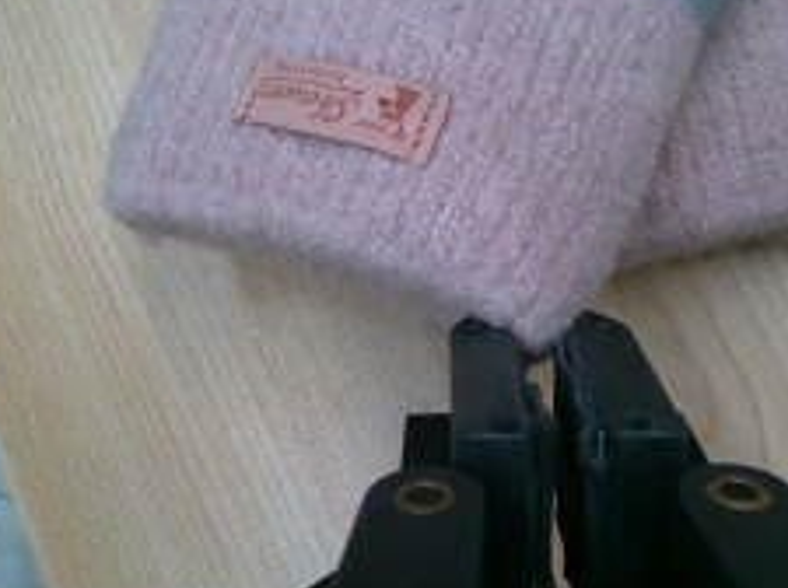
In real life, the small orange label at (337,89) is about 1.2 inches long.
